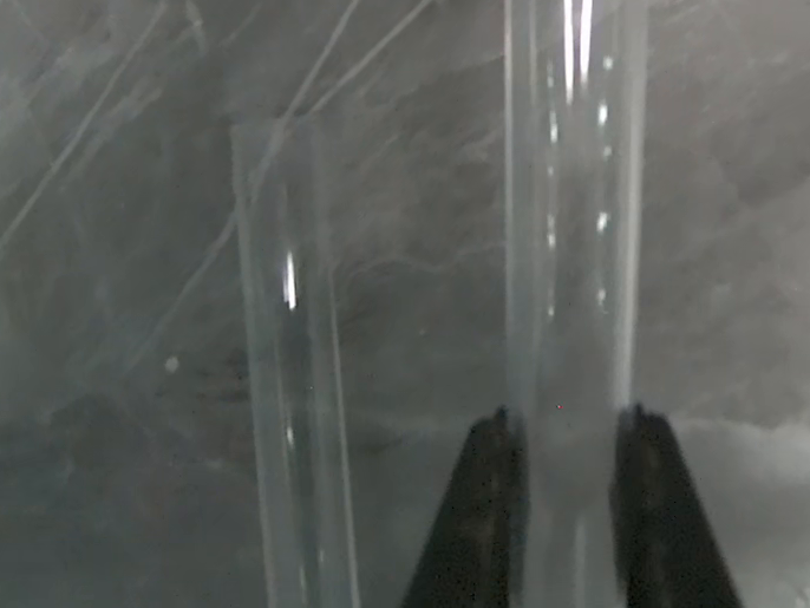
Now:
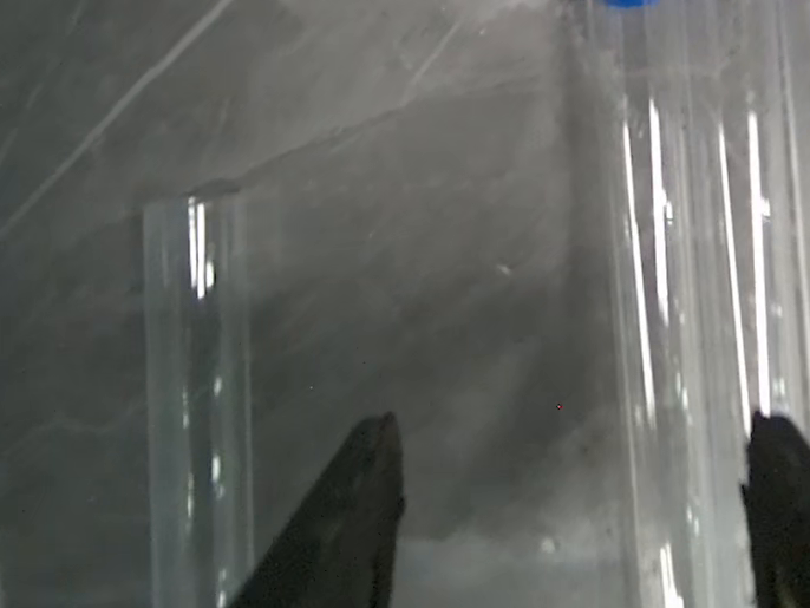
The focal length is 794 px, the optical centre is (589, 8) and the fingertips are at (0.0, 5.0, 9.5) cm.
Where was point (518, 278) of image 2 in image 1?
out of view
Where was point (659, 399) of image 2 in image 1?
out of view
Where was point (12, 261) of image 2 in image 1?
[360, 100]
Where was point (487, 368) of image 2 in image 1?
out of view
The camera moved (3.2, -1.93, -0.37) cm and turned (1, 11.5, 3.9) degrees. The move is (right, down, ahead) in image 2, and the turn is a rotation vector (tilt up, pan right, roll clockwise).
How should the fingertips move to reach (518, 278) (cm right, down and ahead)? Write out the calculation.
Match in image 1: out of view, so can't triangulate
Estimated depth ~ 13.3 cm
Right of the camera ~ -1.2 cm
Down from the camera ~ 4.2 cm
Offset = (right, down, depth) - fingertips = (-1.2, 4.2, 13.3) - (0.0, 5.0, 9.5) = (-1.2, -0.8, 3.8) cm
Between the fingers? no
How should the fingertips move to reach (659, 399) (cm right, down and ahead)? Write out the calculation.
Match in image 1: out of view, so can't triangulate
Estimated depth ~ 13.0 cm
Right of the camera ~ 1.2 cm
Down from the camera ~ 6.0 cm
Offset = (right, down, depth) - fingertips = (1.2, 6.0, 13.0) - (0.0, 5.0, 9.5) = (1.2, 1.0, 3.5) cm
Between the fingers? no
